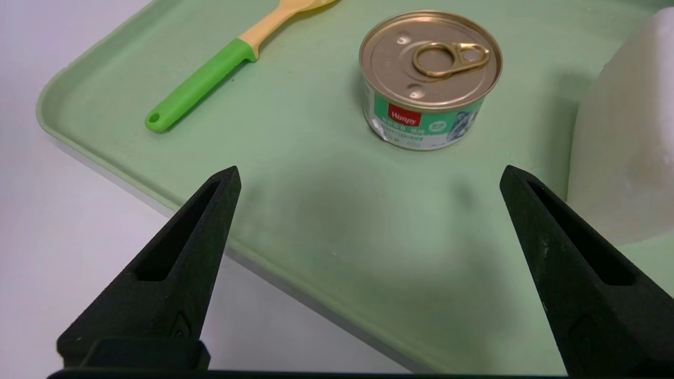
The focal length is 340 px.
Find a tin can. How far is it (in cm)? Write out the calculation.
Location: (432, 58)
Opposite edges: (365, 86), (500, 73)
Apparent size = √((500 - 365)² + (86 - 73)²) = 136 px
Real size ≈ 6.2 cm
Depth = focal length · real size / apparent size = 340 · 6.2 / 136 = 15.5 cm
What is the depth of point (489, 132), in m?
0.181
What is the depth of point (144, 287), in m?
0.071
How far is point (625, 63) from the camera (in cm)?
14.0
